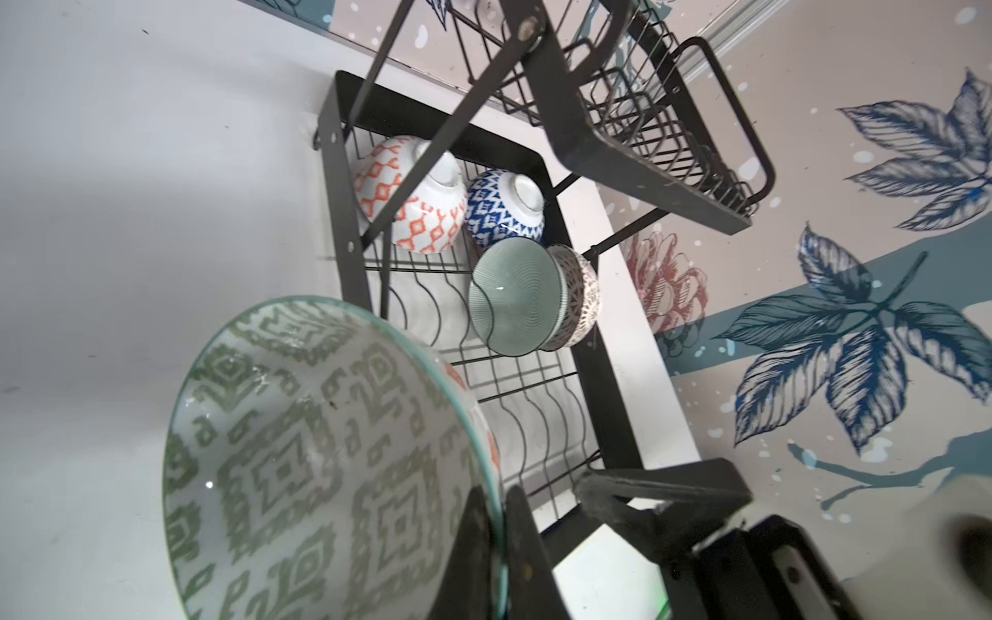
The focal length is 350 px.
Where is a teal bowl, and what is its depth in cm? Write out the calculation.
Pixel: (518, 293)
Edges: (477, 334), (553, 258)
Size in pixels = √((553 − 477)² + (334 − 258)²) = 107 px
Physical size ≈ 11.4 cm
Depth = focal length × physical size / size in pixels = 350 × 11.4 / 107 = 37.3 cm
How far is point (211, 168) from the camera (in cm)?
27.4
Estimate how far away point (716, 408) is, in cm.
65.8
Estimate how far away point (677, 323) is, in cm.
70.2
